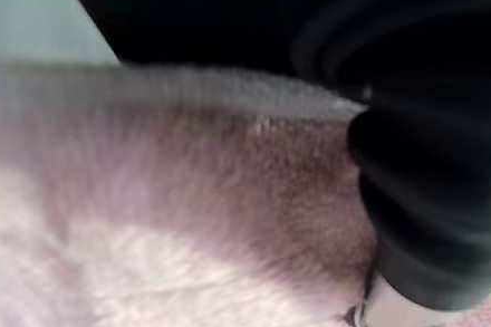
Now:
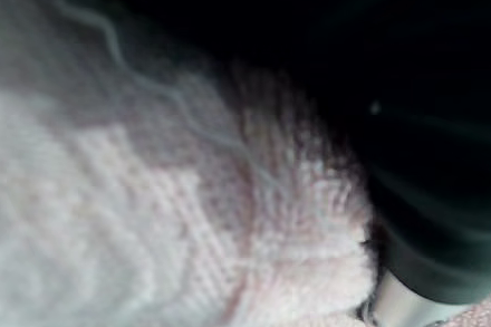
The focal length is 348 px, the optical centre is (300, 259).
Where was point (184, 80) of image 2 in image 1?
moved
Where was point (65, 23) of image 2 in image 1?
moved
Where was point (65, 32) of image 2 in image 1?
moved
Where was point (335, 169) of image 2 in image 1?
moved
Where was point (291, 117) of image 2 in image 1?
moved
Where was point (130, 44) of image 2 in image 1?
moved
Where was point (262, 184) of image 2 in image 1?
moved
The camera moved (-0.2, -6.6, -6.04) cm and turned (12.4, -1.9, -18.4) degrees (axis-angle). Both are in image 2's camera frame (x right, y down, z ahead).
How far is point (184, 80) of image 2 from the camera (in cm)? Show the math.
In image 1: it moved, so can't triangulate
Depth ~ 7.5 cm
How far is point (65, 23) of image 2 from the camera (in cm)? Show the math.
In image 1: it moved, so can't triangulate
Depth ~ 6.8 cm
